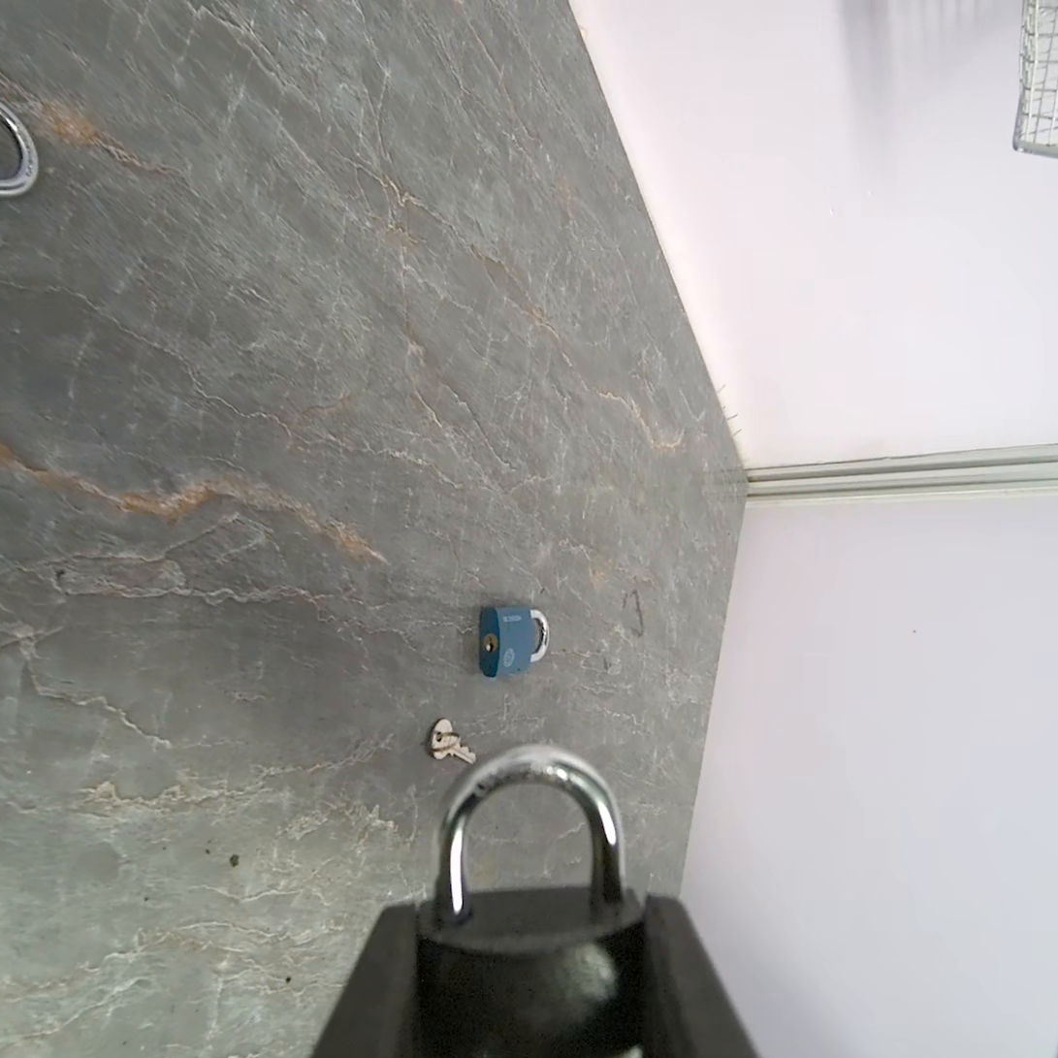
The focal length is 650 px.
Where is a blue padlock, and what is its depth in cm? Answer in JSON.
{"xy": [514, 627], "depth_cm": 38.5}
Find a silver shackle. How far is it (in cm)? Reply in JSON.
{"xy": [527, 765], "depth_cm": 11.5}
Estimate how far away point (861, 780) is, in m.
0.668
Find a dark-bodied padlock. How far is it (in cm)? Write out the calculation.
Position in the image: (527, 955)
Opposite edges: (418, 940), (641, 940)
Apparent size = 641 - 418 = 223 px
Actual size ≈ 2.9 cm
Distance = focal length * actual size / apparent size = 650 * 2.9 / 223 = 8.5 cm
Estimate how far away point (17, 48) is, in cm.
19.6
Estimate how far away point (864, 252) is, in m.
0.594
